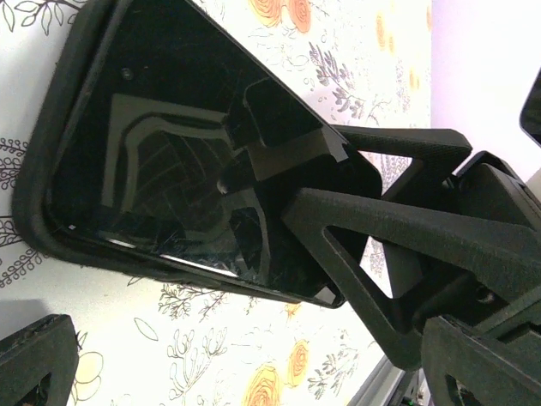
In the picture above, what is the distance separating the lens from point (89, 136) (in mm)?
87

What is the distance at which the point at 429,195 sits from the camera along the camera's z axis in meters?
0.189

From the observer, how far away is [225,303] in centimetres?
15.6

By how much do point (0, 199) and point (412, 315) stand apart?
13.4cm

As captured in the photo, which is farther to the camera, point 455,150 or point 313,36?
point 313,36

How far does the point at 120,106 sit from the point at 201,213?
4.1 cm

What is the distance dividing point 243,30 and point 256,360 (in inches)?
6.00

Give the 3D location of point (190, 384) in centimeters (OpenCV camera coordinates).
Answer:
(-3.0, 6.9, 13.8)

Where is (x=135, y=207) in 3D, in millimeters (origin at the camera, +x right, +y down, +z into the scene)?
(-36, 1, 98)

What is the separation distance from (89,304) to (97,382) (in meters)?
0.023

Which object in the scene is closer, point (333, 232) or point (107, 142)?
point (107, 142)

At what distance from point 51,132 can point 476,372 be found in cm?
10.6

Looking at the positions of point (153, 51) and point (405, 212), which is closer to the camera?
point (153, 51)

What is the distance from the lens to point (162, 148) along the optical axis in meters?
0.103

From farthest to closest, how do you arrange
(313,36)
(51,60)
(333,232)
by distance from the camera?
(313,36) > (333,232) > (51,60)

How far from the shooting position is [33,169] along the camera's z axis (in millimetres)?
82

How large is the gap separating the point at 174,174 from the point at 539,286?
0.361ft

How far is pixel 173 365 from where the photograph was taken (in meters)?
0.130

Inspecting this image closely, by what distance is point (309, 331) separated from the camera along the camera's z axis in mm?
230

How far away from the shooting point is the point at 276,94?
0.445 feet

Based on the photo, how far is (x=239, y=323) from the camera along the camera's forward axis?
0.541ft

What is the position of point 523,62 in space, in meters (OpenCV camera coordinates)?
(0.377, -0.211, 0.580)

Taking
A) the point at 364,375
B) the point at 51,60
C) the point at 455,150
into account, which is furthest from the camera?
the point at 364,375
